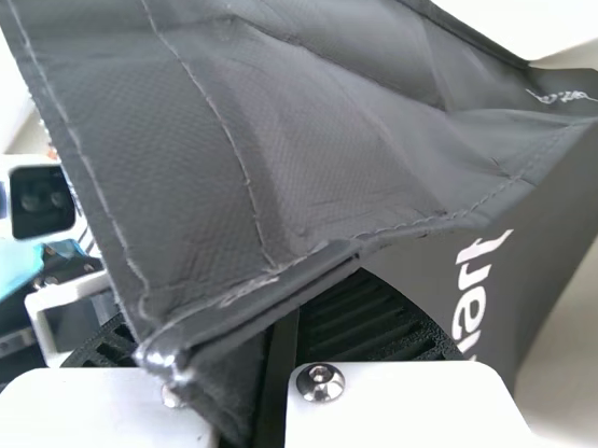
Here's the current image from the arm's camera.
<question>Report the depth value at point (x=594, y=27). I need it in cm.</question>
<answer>31.1</answer>
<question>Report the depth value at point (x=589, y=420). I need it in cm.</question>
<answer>31.2</answer>
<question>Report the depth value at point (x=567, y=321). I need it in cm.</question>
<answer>36.8</answer>
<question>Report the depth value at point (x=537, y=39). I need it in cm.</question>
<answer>34.8</answer>
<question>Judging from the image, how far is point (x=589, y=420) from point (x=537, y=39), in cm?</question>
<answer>30.7</answer>
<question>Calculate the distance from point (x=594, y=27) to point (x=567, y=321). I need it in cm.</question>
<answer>24.3</answer>
